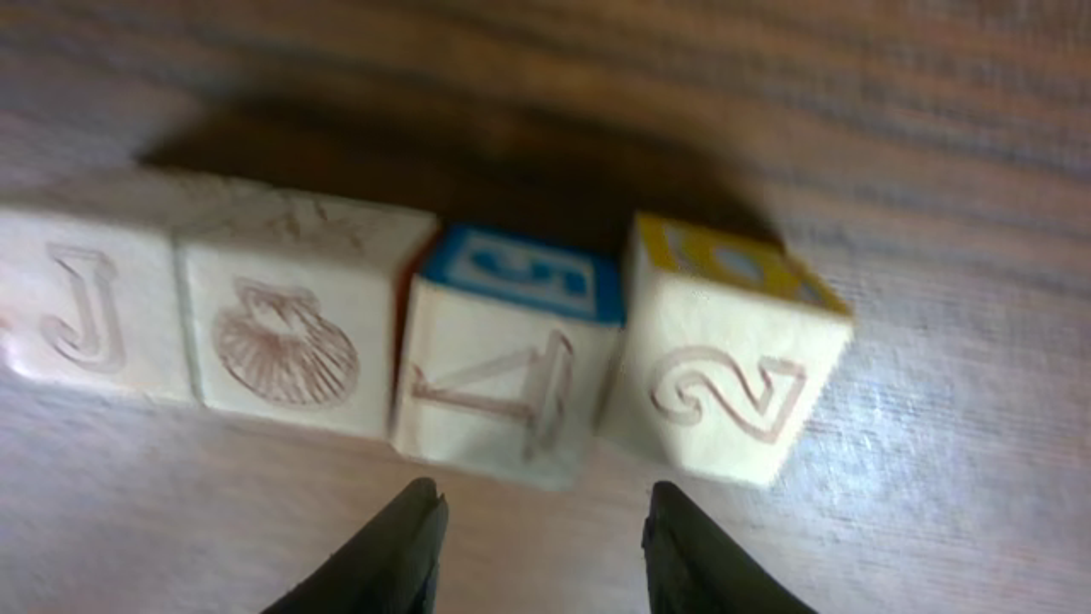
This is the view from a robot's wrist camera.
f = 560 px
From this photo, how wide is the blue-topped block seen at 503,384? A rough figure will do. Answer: 3 cm
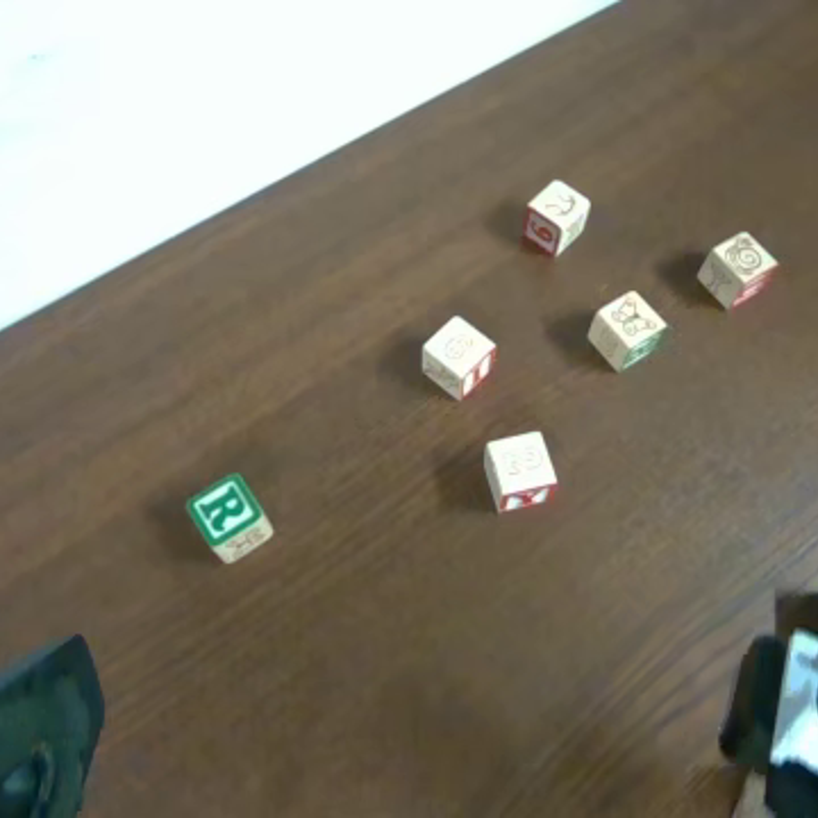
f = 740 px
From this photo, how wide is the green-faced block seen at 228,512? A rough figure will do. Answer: 3 cm
